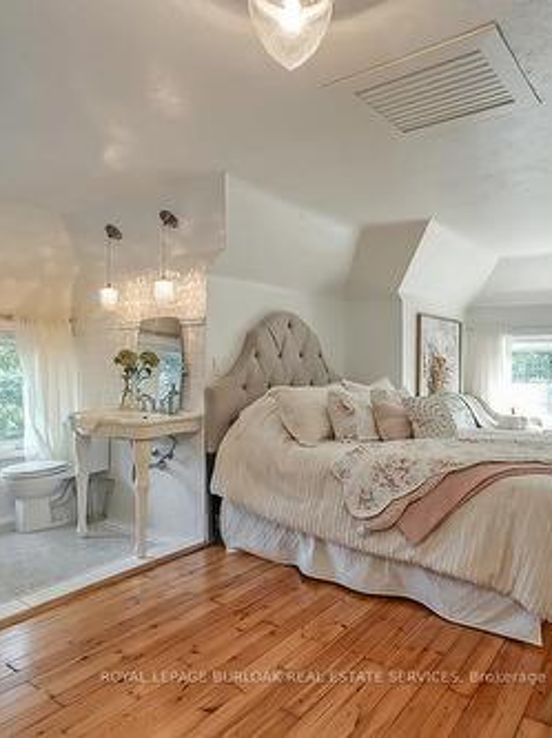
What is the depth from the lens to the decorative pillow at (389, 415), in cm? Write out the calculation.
Edge pixels: (382, 389), (393, 440)
Actual span across the line of sight ≈ 35.2 cm
Span in the image = √((393 - 382)² + (440 - 389)²) = 52 px
Focal length ≈ 500 px
Depth = focal length · actual span / span in the image = 500 · 35.2 / 52 = 338.5 cm
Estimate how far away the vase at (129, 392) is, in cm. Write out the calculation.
Edge pixels: (129, 370), (129, 410)
Actual span across the line of sight ≈ 29.4 cm
Span in the image = 410 - 370 = 40 px
Depth = focal length · actual span / span in the image = 500 · 29.4 / 40 = 367.5 cm
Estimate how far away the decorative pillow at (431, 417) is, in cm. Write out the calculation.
Edge pixels: (407, 416), (453, 416)
Actual span across the line of sight ≈ 31.2 cm
Span in the image = 453 - 407 = 46 px
Depth = focal length · actual span / span in the image = 500 · 31.2 / 46 = 339.1 cm
